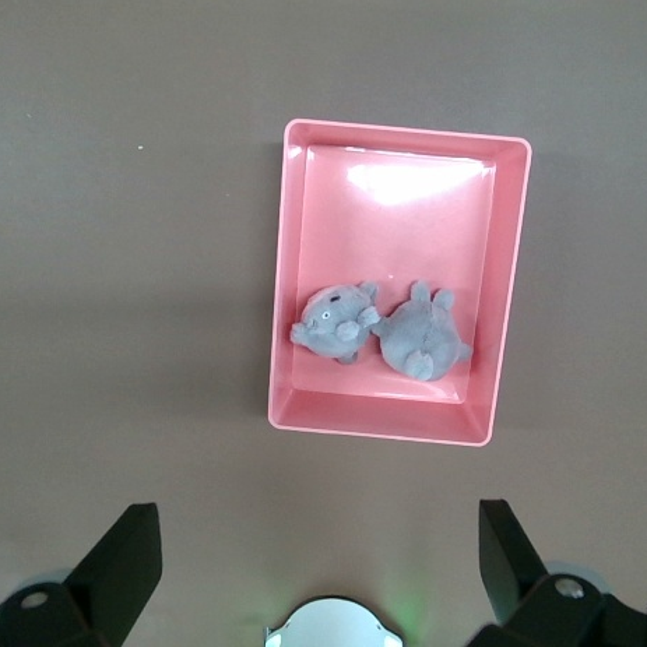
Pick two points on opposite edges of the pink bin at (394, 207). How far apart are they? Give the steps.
True size ≈ 32.8 cm
Edges: (382, 436), (409, 128)
Size in the image = sqrt((409 - 382)^2 + (436 - 128)^2) = 309 px
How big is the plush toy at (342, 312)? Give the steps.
True size ≈ 8.9 cm
Edges: (317, 354), (358, 287)
Size in the image = sqrt((358 - 317)^2 + (354 - 287)^2) = 79 px
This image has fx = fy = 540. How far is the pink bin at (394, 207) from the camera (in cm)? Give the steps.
Distance = focal length * true size / size in the image = 540 * 32.8 / 309 = 57.3 cm
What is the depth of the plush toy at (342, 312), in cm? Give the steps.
Distance = focal length * true size / size in the image = 540 * 8.9 / 79 = 60.8 cm
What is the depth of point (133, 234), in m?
0.648
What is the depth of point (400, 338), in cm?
61.0
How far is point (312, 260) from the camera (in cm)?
65.0
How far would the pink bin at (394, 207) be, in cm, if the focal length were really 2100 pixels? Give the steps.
Distance = focal length * true size / size in the image = 2100 * 32.8 / 309 = 222.9 cm
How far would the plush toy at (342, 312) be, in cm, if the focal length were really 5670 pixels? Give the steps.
Distance = focal length * true size / size in the image = 5670 * 8.9 / 79 = 638.8 cm
